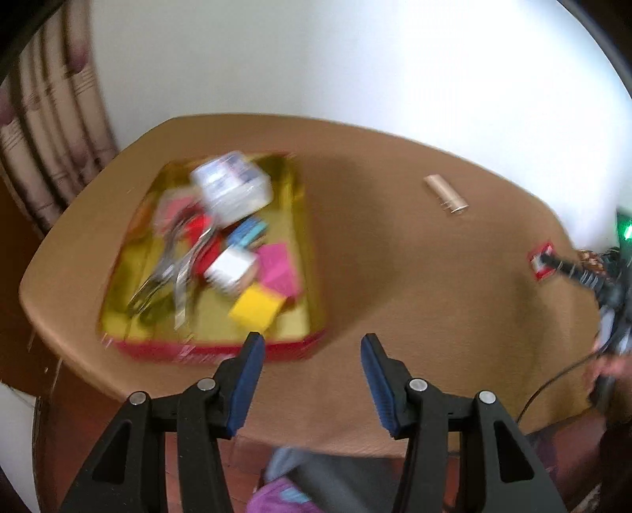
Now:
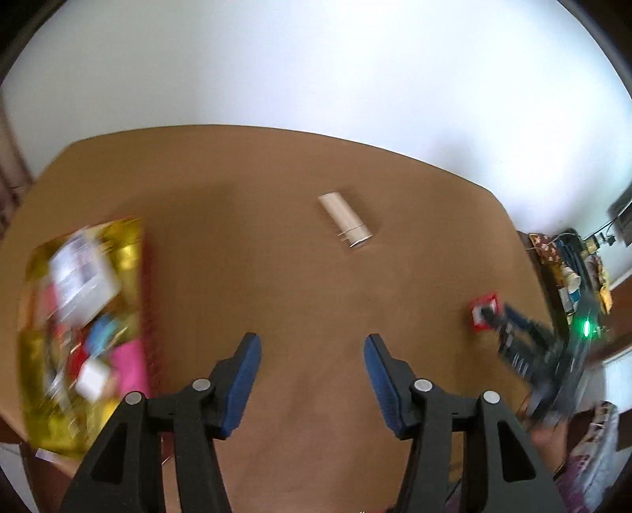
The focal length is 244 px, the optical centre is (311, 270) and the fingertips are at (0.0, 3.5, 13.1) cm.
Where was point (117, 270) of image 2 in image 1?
[274, 184]
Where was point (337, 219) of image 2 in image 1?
[440, 193]
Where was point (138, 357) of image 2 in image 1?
[291, 249]
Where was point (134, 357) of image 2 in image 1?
[287, 248]
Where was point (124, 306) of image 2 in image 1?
[278, 212]
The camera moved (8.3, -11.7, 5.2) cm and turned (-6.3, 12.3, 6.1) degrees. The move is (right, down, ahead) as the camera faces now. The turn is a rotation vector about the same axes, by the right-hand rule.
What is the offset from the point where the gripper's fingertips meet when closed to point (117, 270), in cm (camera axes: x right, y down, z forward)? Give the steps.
In image 1: (274, 184)
Lens distortion: significant, but it mostly cancels in the depth
Without the rotation = (274, 184) rotated by (6.3, -12.3, -6.1) degrees = (203, 154)
Shift in y = 154 - 270 = -116 px
Pixels from centre = 154 - 270 = -116 px
Depth = (focal length * move down - pixels from centre * move ahead) / shift = (244 * (-11.7) - (-116) * 5.2) / (-116) = (-2854.8 - (-603.2)) / (-116) = -2251.6 / (-116) = 19.4 cm
Right of the camera ≈ -20.1 cm
Down from the camera ≈ 0.0 cm
From the fingertips = (right, down, depth) - fingertips = (-20.1, 0.0, 19.4) - (0.0, 3.5, 13.1) = (-20.1, -3.5, 6.3) cm
Between the fingers? no
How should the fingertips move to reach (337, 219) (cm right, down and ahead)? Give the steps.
In image 1: (440, 193)
Lens distortion: too large to triangulate
Estimated depth ≈ 29.9 cm
Right of the camera ≈ 3.2 cm
Down from the camera ≈ -6.4 cm
From the fingertips = (right, down, depth) - fingertips = (3.2, -6.4, 29.9) - (0.0, 3.5, 13.1) = (3.2, -9.9, 16.8) cm
Between the fingers? no
